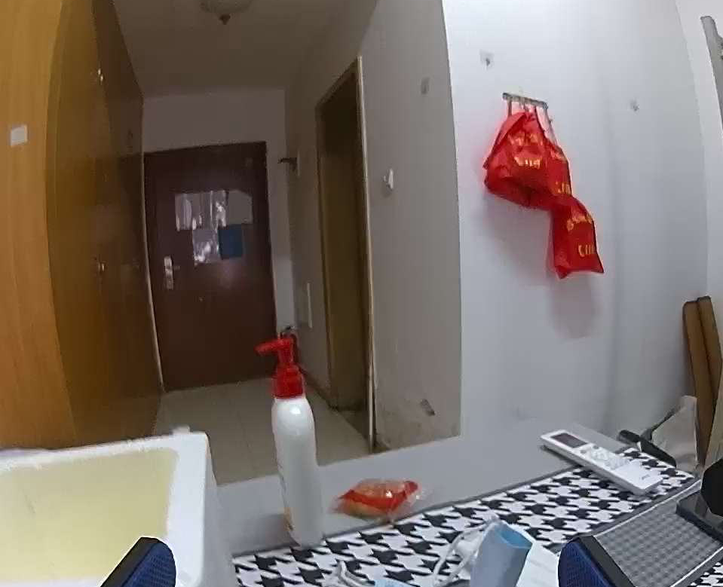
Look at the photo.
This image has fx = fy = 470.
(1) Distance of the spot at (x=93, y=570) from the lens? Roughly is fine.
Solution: 26 cm
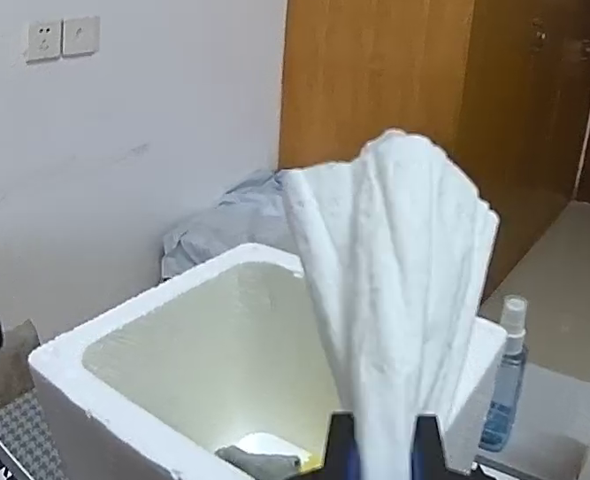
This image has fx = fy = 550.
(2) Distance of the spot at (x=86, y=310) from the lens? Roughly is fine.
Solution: 130 cm
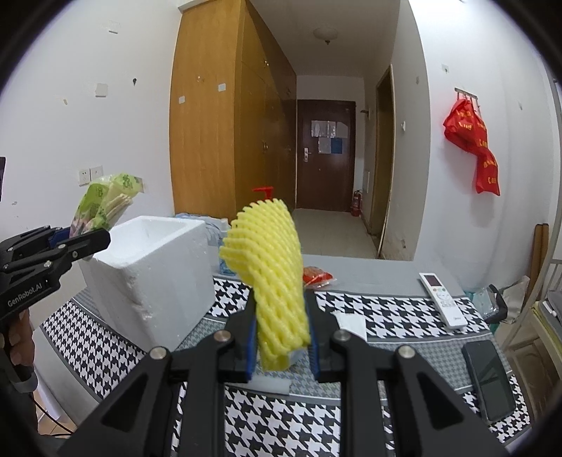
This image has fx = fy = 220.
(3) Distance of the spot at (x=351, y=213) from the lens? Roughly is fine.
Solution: 372 cm
